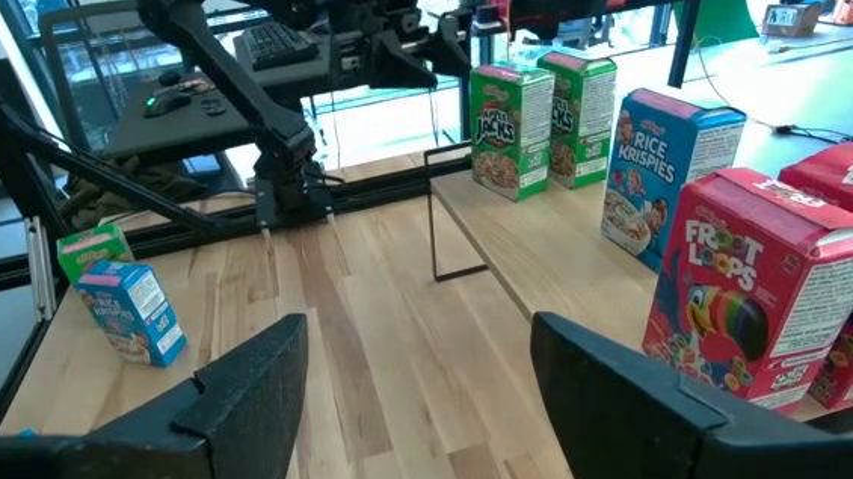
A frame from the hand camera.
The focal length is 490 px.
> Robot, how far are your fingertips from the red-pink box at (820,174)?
It's 26 cm.
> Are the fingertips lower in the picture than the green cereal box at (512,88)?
Yes.
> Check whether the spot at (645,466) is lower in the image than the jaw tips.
Yes.
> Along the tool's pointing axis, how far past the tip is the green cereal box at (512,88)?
About 37 cm, forward only.
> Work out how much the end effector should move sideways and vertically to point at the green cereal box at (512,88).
Correction is 11 cm to the right and 4 cm up.
